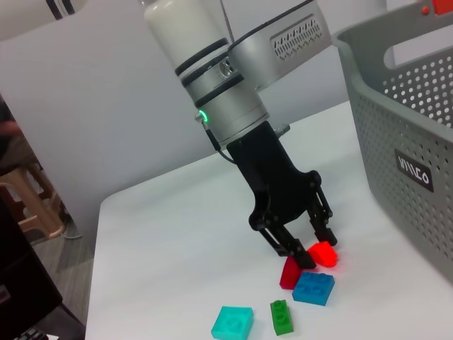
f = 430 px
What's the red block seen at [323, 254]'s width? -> 2.2 cm
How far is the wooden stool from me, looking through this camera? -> 202.4 cm
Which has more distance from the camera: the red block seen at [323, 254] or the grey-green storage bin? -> the red block
